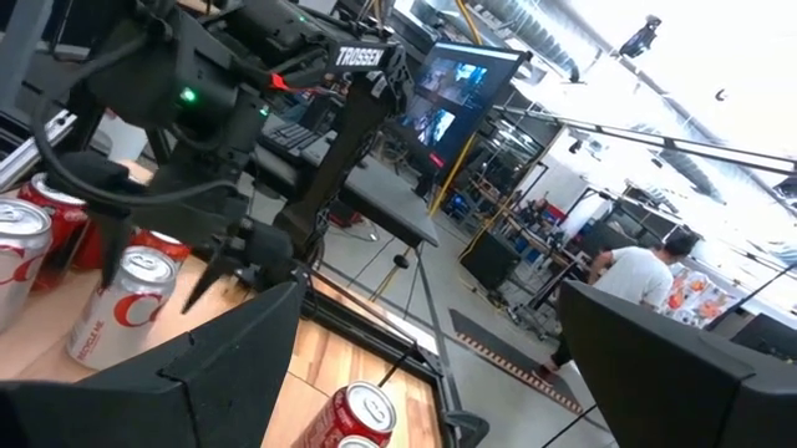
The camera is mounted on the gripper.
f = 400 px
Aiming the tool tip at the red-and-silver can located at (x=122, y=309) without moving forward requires 10.8 inches to the left and 6.0 inches down.
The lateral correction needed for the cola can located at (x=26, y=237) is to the left.
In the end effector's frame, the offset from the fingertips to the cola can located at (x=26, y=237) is 13.0 inches to the left, 2.9 inches down and 8.8 inches forward.
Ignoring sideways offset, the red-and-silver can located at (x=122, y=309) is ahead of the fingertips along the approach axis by 9.2 inches.
